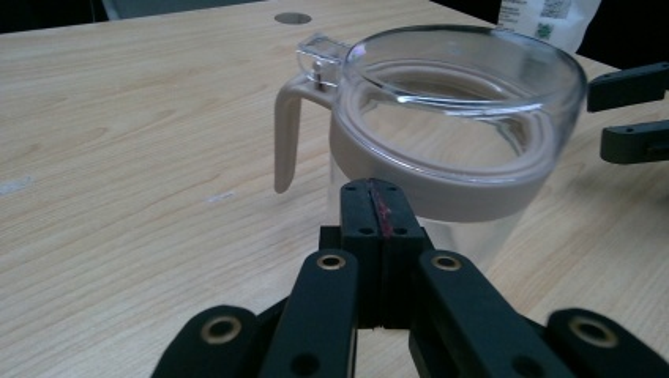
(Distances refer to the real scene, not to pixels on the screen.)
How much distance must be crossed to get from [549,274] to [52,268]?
0.257 metres

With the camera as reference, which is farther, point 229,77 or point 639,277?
point 229,77

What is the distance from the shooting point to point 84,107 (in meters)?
0.271

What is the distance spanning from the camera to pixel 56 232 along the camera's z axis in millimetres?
184

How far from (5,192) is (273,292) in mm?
176

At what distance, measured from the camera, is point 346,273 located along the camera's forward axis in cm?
6.9

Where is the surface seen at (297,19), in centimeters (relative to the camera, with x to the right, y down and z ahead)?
(-5.0, -22.6, 45.4)

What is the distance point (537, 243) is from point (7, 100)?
1.315ft

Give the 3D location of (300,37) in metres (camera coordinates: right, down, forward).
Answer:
(-0.041, -0.183, 0.408)

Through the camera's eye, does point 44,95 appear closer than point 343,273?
No

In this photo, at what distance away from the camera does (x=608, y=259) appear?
19.4 centimetres

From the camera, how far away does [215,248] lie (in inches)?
7.24

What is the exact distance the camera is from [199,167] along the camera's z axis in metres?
0.229

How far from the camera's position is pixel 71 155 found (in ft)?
0.753

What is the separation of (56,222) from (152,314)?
87 millimetres

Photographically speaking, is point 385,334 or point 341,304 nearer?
point 341,304

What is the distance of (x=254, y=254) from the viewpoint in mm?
182
